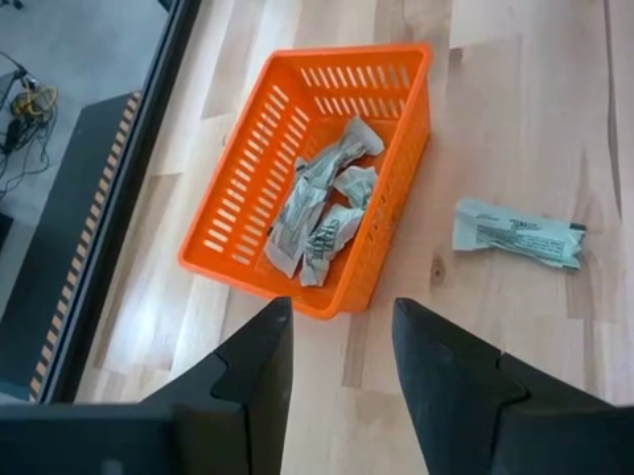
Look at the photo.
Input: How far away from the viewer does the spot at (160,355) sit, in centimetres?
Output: Close to 30.7 centimetres.
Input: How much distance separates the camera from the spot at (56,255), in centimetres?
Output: Around 190.1 centimetres.
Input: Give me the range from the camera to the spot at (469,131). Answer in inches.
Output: About 10.1 inches from the camera.
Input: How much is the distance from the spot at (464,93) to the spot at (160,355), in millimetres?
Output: Roughly 273 millimetres.
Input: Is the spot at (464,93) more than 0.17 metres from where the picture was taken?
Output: Yes
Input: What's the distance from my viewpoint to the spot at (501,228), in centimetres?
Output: It's about 21.9 centimetres away.
